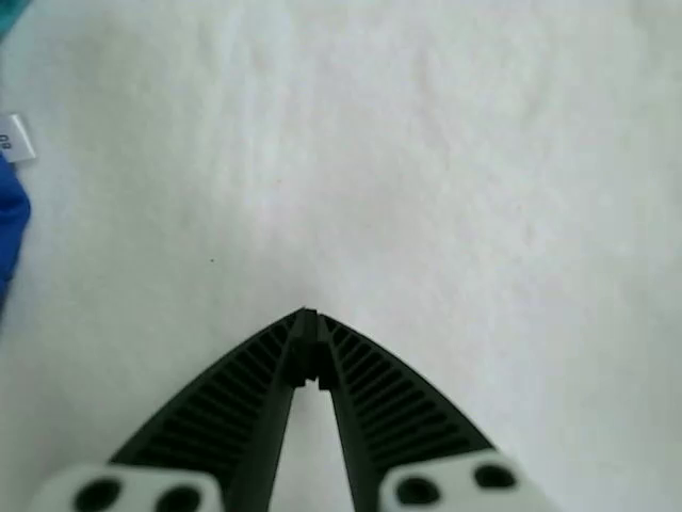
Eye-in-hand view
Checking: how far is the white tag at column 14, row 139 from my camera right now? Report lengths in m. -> 0.146
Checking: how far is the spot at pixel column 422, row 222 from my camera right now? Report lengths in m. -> 0.134
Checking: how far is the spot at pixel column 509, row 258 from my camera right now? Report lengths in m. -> 0.131
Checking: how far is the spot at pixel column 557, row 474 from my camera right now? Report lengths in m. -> 0.129
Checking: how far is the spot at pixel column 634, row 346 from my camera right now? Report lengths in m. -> 0.126
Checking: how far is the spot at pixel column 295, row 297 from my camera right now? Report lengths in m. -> 0.139
